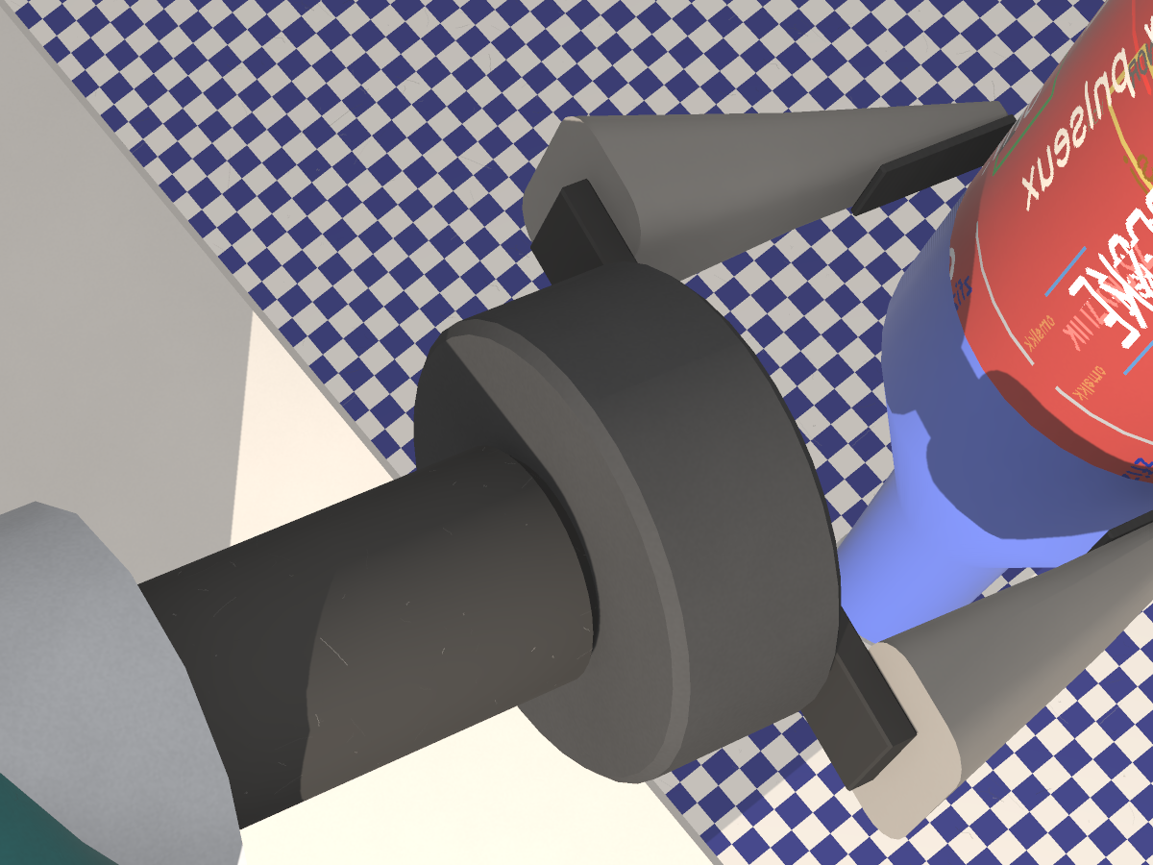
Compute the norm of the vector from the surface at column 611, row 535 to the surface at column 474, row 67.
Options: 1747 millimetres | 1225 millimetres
1225 millimetres

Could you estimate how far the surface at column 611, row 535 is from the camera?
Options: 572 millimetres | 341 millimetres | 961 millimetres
572 millimetres

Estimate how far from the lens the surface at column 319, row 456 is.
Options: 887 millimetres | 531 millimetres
887 millimetres

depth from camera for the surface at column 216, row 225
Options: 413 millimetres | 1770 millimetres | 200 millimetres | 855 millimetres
1770 millimetres

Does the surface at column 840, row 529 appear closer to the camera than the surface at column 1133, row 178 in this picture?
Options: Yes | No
No

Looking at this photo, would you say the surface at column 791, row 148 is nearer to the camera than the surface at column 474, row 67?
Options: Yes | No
Yes

